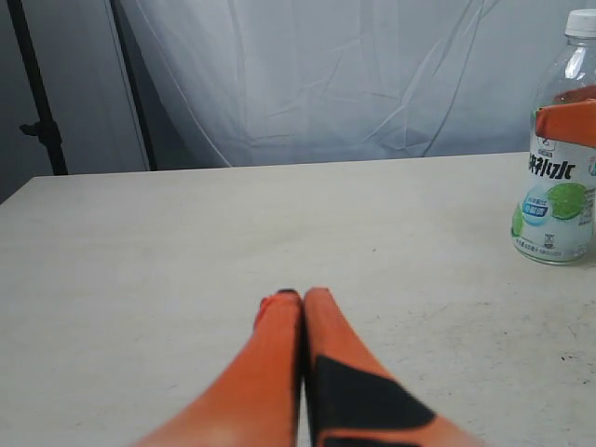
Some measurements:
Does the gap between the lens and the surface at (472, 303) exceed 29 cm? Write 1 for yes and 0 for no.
1
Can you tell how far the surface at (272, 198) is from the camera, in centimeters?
63.6 cm
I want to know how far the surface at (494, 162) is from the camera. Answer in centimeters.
70.8 cm
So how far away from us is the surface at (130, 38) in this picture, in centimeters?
78.2 cm
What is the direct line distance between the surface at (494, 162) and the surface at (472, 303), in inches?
13.9 in
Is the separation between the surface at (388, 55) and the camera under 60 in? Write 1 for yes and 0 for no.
1
